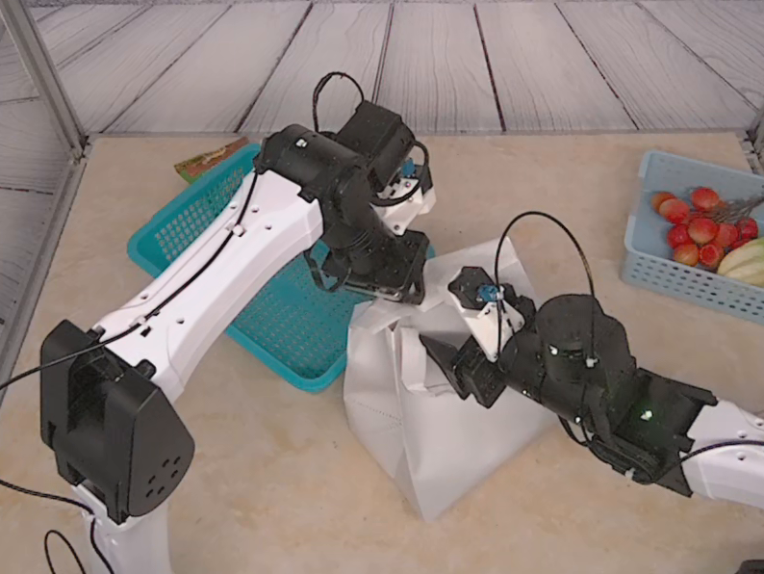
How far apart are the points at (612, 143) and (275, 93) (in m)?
0.574
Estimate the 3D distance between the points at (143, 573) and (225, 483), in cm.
27.2
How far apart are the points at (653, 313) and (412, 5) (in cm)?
56.3
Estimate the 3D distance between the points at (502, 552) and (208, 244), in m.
0.539
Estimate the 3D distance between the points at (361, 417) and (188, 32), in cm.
63.6
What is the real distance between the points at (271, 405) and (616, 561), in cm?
44.1
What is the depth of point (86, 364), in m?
0.505
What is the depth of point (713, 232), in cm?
104.5
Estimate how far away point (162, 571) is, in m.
0.627
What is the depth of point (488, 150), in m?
1.231
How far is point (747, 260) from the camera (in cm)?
100.0
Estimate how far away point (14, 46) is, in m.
1.088
